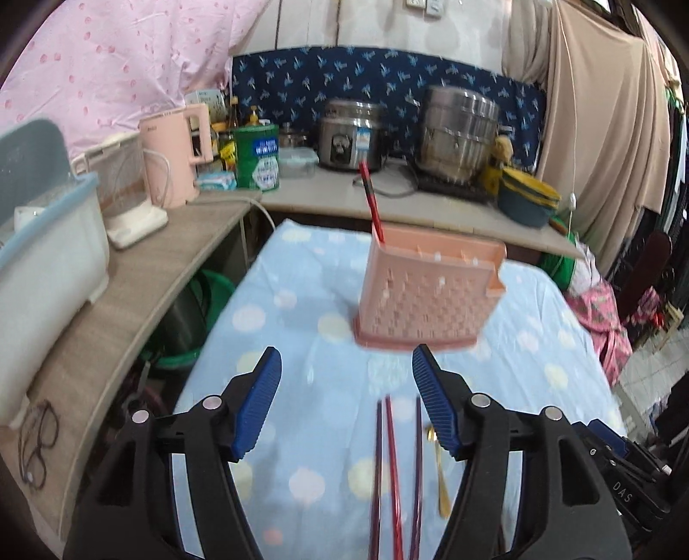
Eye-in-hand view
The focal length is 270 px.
Using depth, how far is the point at (252,467) from the point at (321,116), in inches? Digits only.

38.1

Tell me how far into the scene the point at (551,391) sits, measured from the camera. Answer in inches. Digits only.

11.1

How far into the scene is the point at (252,467), counting from the camera, in inches? Digits only.

7.9

